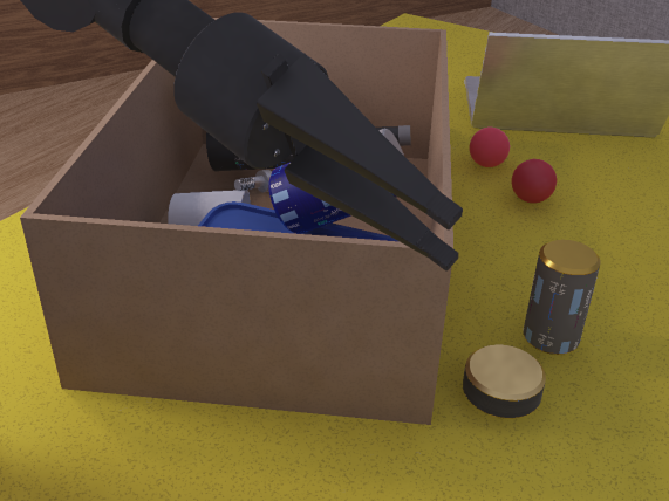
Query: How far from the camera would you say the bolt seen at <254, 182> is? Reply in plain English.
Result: Maybe 1045 mm.
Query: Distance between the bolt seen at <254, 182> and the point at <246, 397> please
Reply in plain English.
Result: ~337 mm
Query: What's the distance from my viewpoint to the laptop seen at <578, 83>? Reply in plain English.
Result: The camera is 1299 mm from the laptop seen at <578, 83>.
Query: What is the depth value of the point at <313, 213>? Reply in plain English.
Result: 886 mm.
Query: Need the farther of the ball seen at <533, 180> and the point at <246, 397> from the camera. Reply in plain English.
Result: The ball seen at <533, 180> is deeper.
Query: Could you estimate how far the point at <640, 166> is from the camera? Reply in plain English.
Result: Roughly 1296 mm.
